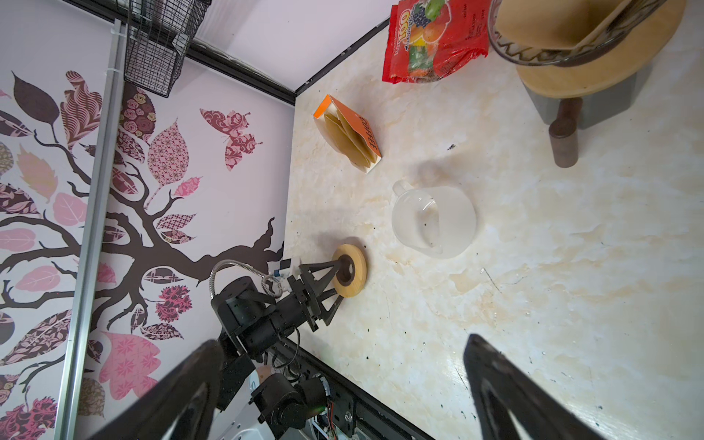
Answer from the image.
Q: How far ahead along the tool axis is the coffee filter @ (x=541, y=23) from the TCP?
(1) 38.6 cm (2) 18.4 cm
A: (2) 18.4 cm
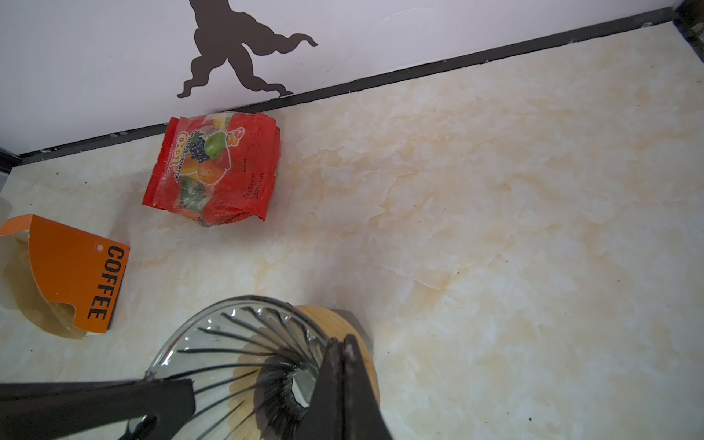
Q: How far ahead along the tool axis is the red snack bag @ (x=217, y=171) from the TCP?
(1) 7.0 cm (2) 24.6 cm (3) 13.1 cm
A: (2) 24.6 cm
